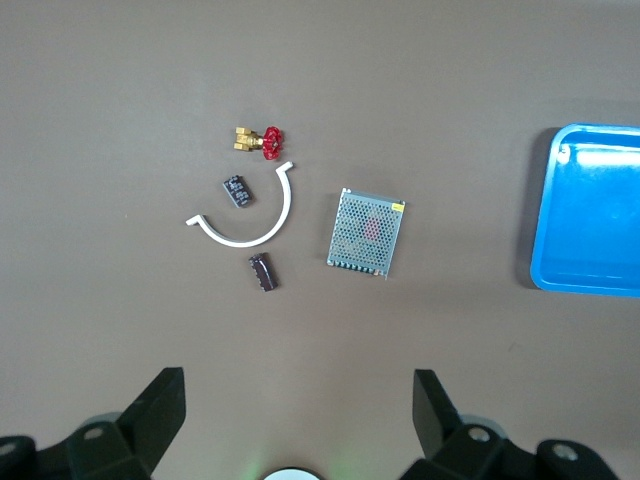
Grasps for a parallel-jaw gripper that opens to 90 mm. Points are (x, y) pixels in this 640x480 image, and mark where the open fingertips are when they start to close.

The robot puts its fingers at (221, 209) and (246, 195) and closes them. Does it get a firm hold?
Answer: No

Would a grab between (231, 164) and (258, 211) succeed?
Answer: Yes

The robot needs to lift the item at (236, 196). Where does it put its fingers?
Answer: [[227, 198], [251, 183]]

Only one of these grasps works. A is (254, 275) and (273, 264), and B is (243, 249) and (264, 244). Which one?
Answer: A

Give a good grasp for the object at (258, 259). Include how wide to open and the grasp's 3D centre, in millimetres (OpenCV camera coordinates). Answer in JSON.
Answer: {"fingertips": [[252, 276], [276, 265]], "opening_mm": 45, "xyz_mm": [-100, 46, 661]}

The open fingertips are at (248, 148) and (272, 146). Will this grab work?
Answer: No

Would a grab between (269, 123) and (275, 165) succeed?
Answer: Yes

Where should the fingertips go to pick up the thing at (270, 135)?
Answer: [[260, 143], [287, 145]]

